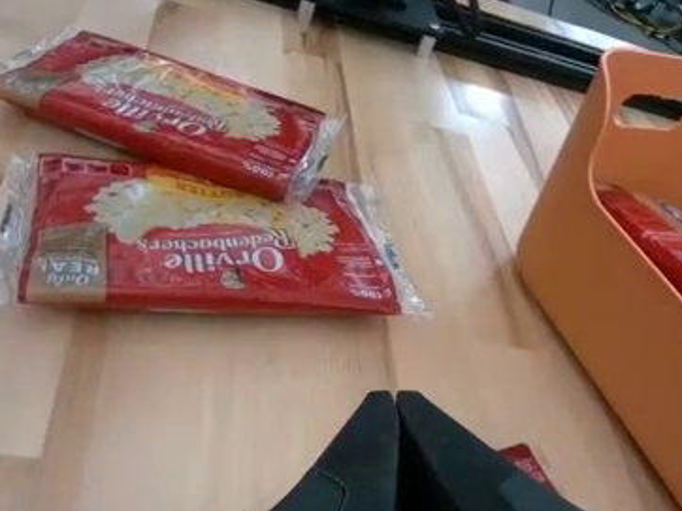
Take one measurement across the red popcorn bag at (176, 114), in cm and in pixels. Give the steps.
Physical size ≈ 17.1 cm
Opposite edges: (13, 58), (321, 165)
Apparent size = √((321 - 13)² + (165 - 58)²) = 326 px
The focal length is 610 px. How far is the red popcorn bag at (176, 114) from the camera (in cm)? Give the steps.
Distance from the camera = focal length · physical size / apparent size = 610 · 17.1 / 326 = 32.0 cm
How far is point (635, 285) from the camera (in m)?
0.273
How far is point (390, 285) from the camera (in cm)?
28.8
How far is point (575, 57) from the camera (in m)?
0.603
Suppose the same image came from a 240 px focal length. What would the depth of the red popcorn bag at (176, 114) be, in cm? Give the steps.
Distance from the camera = focal length · physical size / apparent size = 240 · 17.1 / 326 = 12.6 cm
